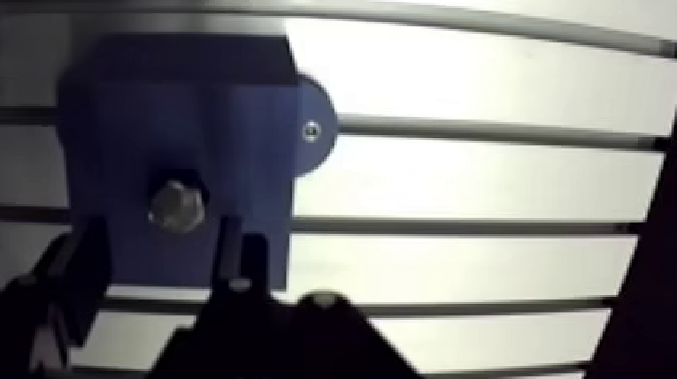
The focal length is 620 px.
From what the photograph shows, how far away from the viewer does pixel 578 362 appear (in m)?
0.357

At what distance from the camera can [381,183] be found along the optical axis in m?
0.278

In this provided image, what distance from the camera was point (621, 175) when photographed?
0.968 ft

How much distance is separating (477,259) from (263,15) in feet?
0.525

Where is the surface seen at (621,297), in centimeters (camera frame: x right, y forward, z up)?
(83.0, 163.8, -31.3)

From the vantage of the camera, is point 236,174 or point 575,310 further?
point 575,310

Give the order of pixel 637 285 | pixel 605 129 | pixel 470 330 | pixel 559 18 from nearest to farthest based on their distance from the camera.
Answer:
pixel 559 18 → pixel 605 129 → pixel 470 330 → pixel 637 285

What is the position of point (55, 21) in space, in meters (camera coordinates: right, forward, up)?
(-0.114, 0.225, 0.069)

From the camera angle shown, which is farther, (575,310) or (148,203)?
(575,310)

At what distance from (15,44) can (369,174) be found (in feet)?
0.542

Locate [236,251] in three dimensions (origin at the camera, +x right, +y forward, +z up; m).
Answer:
(-0.026, 0.155, -0.016)

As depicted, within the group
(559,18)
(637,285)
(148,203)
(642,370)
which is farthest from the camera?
(642,370)

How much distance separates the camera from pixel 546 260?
12.31 inches

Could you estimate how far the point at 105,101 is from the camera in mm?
173

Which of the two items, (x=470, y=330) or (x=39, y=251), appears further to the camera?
(x=470, y=330)

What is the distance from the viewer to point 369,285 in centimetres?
30.4

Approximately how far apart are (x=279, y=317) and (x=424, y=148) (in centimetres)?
16.0

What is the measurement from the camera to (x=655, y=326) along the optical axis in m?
1.729

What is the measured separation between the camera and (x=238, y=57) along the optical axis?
8.21 inches

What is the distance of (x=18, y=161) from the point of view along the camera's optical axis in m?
0.250

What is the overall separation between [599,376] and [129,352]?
1816 mm

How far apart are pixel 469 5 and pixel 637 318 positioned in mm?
1749

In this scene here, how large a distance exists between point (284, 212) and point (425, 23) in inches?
4.25
